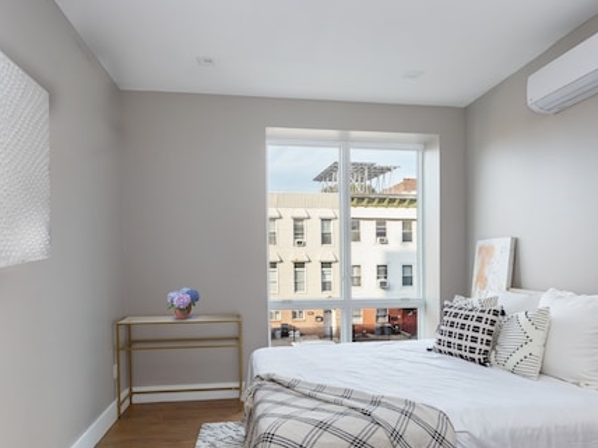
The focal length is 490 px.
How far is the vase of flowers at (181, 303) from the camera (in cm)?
390.8
